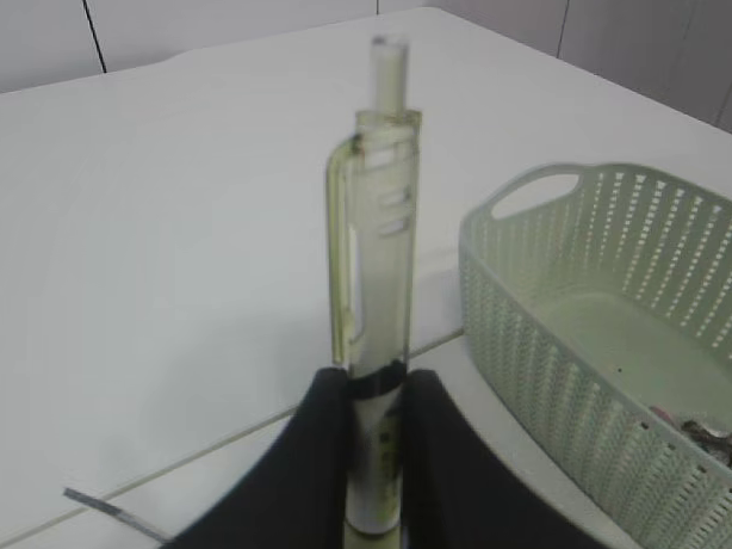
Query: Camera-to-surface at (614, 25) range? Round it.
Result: Approximately 1.18 metres
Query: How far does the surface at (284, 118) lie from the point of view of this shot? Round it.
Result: Approximately 0.62 metres
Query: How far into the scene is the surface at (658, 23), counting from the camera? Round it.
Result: Approximately 1.25 metres
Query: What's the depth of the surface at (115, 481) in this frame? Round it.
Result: Approximately 0.30 metres
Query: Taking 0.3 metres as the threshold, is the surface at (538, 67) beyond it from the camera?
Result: Yes
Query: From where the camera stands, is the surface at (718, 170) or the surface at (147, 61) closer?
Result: The surface at (718, 170)
